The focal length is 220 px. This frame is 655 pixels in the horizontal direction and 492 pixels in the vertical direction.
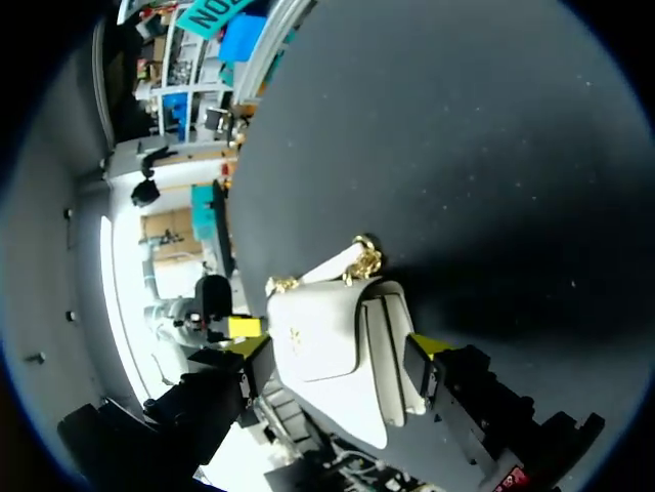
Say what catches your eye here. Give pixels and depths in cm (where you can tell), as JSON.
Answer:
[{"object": "bag", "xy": [328, 343], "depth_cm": 15.1}, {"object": "gold chain", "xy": [358, 261]}]

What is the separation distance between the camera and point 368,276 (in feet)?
0.55

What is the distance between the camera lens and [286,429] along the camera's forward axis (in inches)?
51.01

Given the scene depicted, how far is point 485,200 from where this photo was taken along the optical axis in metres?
0.10

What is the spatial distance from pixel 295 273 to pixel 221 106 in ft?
10.18

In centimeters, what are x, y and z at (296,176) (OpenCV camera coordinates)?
(-5.4, -9.8, 25.8)

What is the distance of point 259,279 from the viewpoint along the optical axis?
48.0 centimetres

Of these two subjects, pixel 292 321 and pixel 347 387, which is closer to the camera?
pixel 347 387

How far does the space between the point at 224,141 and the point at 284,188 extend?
355.3 centimetres

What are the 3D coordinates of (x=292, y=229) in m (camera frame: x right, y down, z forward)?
(-0.063, -0.035, 0.289)

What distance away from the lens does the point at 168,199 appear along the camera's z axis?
2348 mm

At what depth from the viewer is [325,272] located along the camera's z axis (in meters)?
0.22

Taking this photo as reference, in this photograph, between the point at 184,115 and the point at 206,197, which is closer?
the point at 206,197

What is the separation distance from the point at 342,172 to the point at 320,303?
0.380 ft

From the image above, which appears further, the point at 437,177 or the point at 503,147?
the point at 437,177

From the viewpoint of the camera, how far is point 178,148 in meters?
2.30

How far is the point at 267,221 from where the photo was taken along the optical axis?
368mm

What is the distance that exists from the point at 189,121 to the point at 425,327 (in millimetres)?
3495
